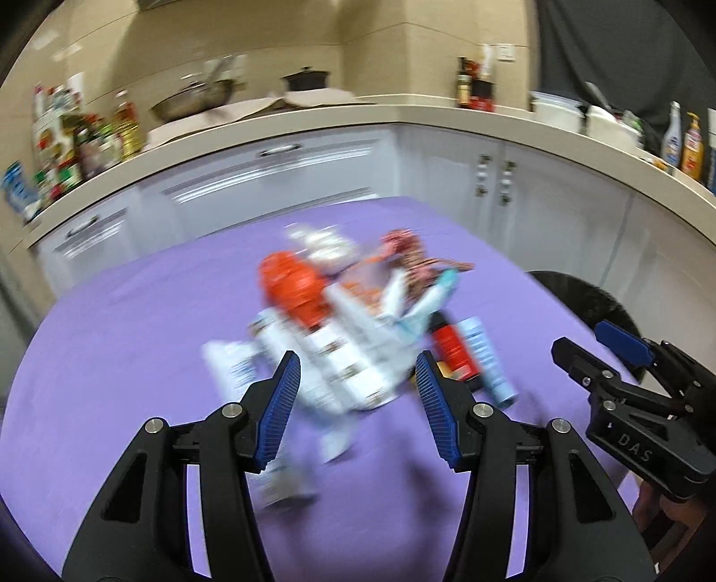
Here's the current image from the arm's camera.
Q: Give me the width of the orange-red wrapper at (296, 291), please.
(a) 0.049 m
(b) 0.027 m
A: (a)
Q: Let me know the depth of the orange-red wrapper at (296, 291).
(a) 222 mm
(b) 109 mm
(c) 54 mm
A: (a)
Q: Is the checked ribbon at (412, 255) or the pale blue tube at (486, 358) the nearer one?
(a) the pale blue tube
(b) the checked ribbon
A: (a)
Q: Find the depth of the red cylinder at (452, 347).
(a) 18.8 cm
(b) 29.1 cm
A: (a)
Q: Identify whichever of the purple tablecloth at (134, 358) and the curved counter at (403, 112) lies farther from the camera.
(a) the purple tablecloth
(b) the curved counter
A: (b)
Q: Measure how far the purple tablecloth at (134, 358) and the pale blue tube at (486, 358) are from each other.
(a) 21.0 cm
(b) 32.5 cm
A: (b)
